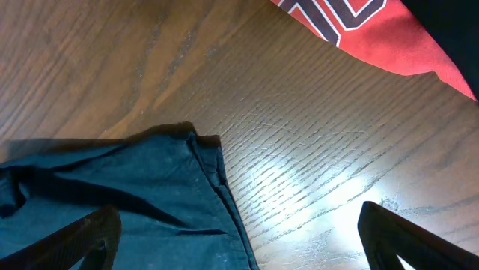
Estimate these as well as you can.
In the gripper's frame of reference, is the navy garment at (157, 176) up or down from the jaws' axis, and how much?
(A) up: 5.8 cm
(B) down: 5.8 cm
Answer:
B
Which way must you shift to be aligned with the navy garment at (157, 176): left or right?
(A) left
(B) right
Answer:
A
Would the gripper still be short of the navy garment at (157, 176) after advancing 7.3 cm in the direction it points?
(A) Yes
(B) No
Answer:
A
